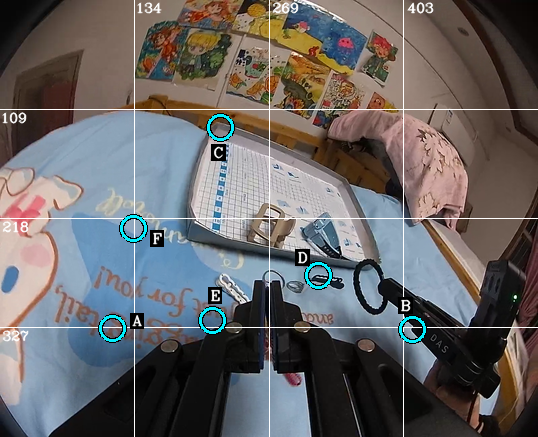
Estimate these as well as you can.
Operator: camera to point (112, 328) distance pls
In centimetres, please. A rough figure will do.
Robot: 12
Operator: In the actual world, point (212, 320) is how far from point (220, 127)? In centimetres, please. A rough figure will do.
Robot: 34
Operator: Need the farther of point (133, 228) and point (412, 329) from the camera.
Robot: point (133, 228)
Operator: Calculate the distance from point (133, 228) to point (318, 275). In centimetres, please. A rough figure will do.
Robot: 24
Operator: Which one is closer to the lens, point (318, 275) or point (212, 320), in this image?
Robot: point (212, 320)
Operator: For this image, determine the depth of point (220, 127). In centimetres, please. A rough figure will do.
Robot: 36
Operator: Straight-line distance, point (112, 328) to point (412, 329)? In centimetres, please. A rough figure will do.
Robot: 25
